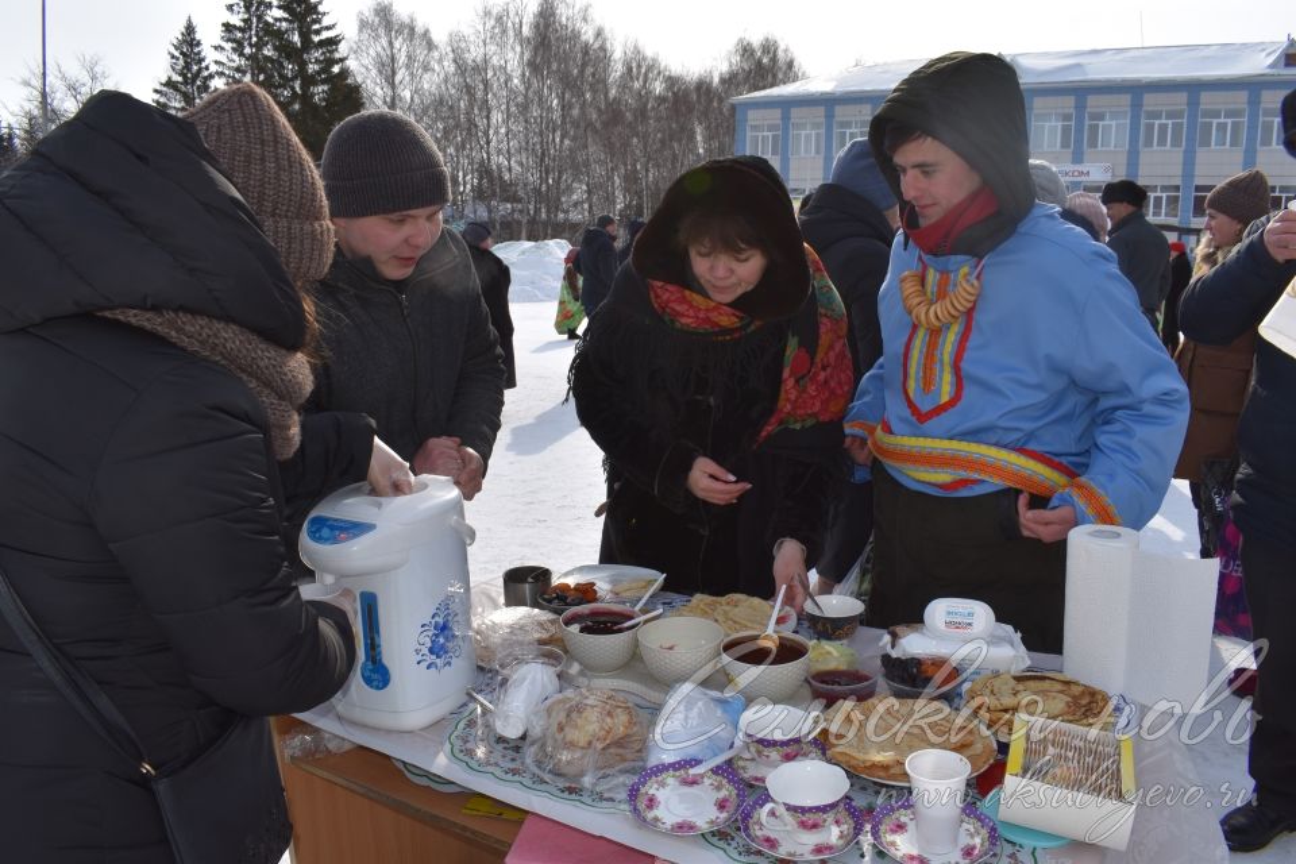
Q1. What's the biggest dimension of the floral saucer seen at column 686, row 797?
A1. 0.4 ft

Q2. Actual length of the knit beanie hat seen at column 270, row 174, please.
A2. 0.9 ft

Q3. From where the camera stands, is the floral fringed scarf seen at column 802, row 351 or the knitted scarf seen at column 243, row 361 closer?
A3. the knitted scarf

